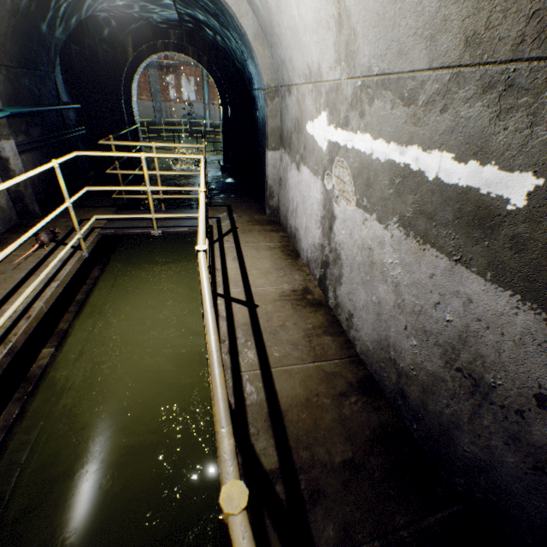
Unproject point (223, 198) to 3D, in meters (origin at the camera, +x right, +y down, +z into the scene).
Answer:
(-1.19, -1.78, 6.52)

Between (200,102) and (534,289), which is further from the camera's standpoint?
(200,102)

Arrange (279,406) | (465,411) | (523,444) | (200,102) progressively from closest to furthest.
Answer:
(523,444)
(465,411)
(279,406)
(200,102)

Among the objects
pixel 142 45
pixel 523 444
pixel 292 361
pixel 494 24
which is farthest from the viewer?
pixel 142 45

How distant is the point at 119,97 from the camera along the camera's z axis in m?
9.60

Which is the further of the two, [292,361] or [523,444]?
[292,361]

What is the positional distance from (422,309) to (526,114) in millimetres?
1149

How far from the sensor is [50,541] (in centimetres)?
215

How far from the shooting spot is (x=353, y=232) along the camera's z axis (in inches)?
103

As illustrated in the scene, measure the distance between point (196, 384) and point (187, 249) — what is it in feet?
11.9

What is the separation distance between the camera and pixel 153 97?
69.7ft

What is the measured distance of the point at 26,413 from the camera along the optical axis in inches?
111

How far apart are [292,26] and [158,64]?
77.3 ft

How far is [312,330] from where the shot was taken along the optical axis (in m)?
2.93

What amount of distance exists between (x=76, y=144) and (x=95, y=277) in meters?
4.30

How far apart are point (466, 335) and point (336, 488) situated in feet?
4.07

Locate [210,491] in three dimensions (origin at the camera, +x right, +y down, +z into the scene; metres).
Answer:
(-0.57, 1.99, 2.49)

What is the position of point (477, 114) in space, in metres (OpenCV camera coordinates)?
(0.97, -0.75, 1.30)

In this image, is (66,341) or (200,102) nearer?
(66,341)

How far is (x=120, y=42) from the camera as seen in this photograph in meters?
8.63

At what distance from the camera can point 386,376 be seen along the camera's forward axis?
2291 millimetres

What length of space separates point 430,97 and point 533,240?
3.09 ft

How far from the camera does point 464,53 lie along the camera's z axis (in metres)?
1.28
